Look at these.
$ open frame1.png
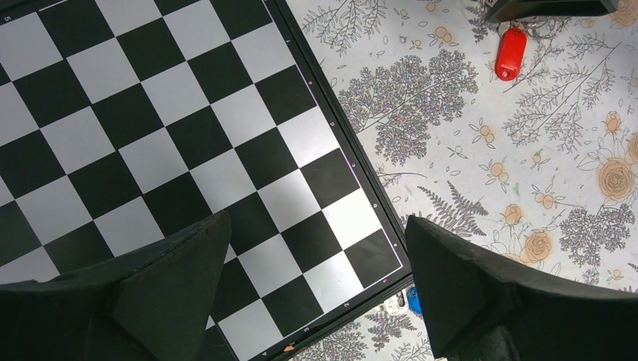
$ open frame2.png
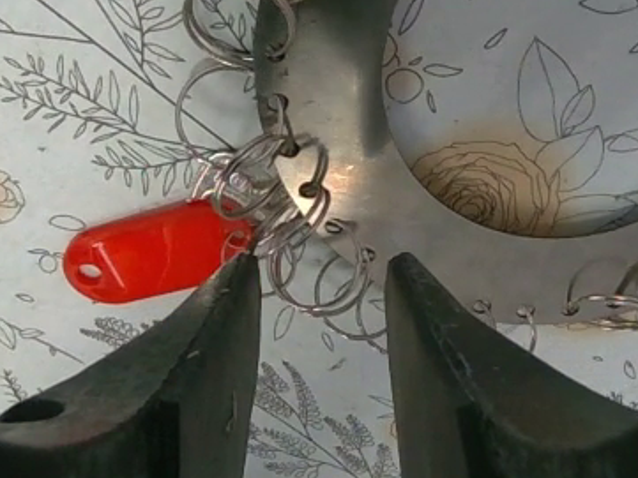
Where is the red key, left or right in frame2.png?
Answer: left
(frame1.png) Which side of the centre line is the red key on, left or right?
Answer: right
